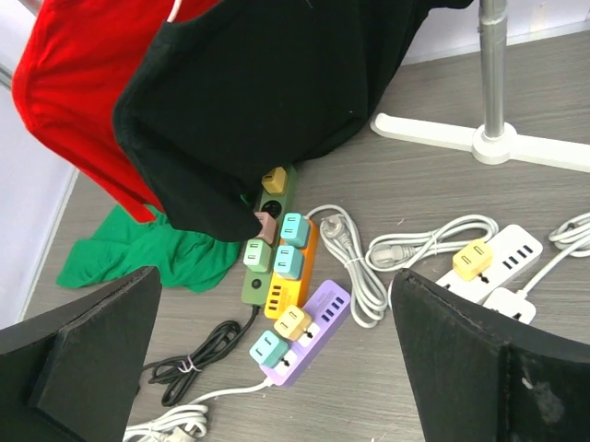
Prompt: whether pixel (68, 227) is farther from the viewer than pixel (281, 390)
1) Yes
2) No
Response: 1) Yes

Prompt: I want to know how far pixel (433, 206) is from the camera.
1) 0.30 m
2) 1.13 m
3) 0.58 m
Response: 3) 0.58 m

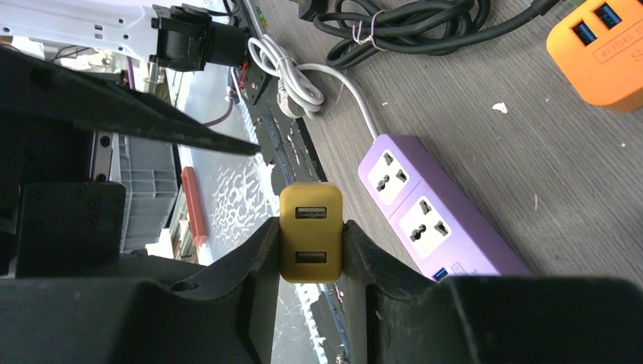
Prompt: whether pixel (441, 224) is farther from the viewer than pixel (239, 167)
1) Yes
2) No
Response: 2) No

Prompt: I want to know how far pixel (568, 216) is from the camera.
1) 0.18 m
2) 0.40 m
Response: 1) 0.18 m

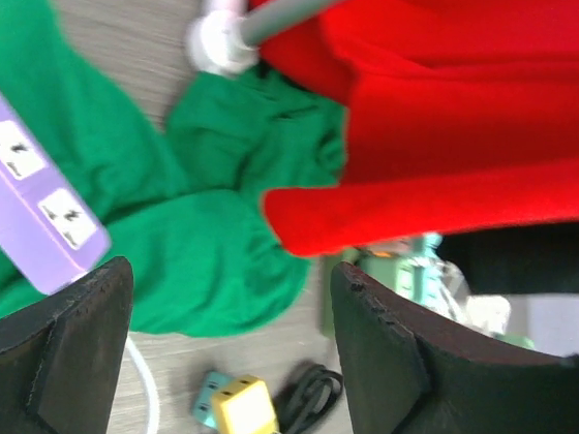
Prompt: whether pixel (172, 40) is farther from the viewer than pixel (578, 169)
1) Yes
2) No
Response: 1) Yes

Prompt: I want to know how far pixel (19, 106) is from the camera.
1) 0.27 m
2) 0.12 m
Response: 1) 0.27 m

